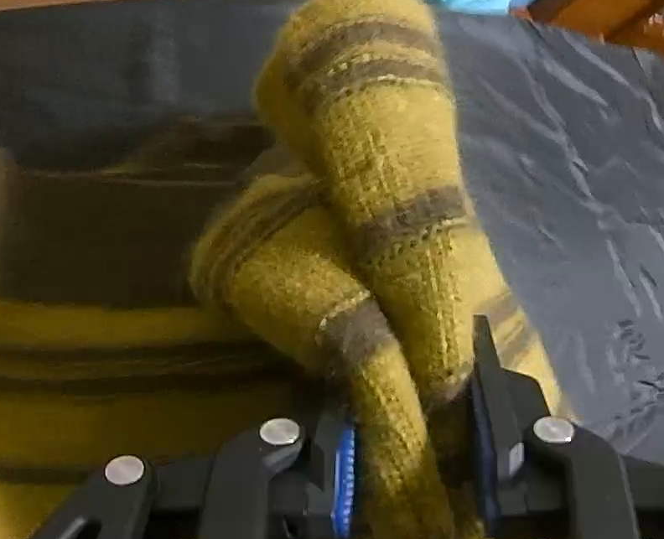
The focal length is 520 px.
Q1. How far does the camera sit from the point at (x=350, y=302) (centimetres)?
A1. Maybe 10.3 cm.

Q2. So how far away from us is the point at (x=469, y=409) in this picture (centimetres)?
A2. About 9.4 cm from the camera.

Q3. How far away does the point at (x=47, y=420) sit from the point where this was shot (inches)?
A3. Depth: 8.1 in.

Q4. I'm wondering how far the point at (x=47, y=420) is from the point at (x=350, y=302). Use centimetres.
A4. Around 18.4 cm, point to point.

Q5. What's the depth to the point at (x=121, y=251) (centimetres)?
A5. The point at (x=121, y=251) sits about 23.7 cm away.

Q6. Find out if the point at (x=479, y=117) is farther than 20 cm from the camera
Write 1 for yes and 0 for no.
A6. 1

